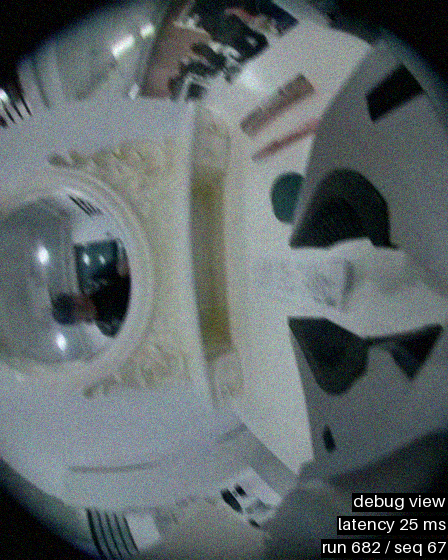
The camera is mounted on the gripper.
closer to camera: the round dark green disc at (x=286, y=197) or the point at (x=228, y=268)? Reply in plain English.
Looks like the round dark green disc at (x=286, y=197).

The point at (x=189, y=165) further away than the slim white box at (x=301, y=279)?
Yes

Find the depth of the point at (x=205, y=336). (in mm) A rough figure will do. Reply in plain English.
That's 320mm.

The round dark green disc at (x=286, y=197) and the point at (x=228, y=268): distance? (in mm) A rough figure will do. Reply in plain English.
171mm or so.

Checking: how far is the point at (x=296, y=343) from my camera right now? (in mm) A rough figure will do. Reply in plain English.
It's about 72mm away.

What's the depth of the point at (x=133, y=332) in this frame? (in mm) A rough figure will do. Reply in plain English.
Its depth is about 255mm.

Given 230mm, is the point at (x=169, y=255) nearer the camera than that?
No

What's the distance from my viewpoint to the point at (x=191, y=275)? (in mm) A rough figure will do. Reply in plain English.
Close to 213mm.

